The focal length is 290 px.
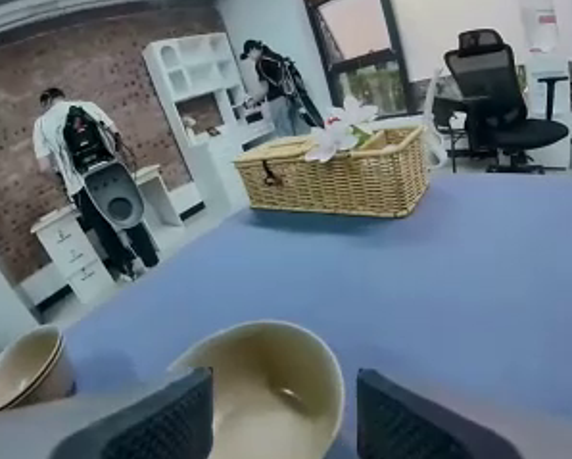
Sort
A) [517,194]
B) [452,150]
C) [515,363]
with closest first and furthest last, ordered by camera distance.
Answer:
[515,363] < [517,194] < [452,150]

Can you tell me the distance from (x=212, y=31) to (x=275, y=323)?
13.439 feet

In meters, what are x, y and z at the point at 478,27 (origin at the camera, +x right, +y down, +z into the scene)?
(1.683, -1.768, 1.943)

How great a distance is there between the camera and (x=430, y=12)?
213.6 centimetres

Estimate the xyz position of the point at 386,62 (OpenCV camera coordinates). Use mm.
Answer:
(1050, -1747, 2686)

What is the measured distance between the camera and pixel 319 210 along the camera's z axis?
0.433 meters

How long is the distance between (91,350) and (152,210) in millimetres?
2744

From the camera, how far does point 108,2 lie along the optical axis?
7.389 ft

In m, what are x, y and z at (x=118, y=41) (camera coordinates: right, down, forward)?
(-1.771, -1.992, 2.486)

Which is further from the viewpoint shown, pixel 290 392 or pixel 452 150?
pixel 452 150

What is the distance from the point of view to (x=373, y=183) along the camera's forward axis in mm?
353

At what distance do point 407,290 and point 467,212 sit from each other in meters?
0.155

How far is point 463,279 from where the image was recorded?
0.758 feet

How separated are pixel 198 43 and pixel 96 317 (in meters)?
3.447

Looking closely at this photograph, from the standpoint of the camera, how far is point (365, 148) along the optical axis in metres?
0.389

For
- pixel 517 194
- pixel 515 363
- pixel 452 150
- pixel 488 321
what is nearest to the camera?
pixel 515 363

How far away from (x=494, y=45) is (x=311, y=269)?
2.230 m

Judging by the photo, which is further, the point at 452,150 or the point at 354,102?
the point at 452,150

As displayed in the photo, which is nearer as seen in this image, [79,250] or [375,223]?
[375,223]

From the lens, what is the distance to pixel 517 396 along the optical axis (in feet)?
0.431

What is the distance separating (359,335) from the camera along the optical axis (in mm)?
218

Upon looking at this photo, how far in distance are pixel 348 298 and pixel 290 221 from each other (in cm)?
20.4

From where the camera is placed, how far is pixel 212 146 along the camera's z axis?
9.170 ft
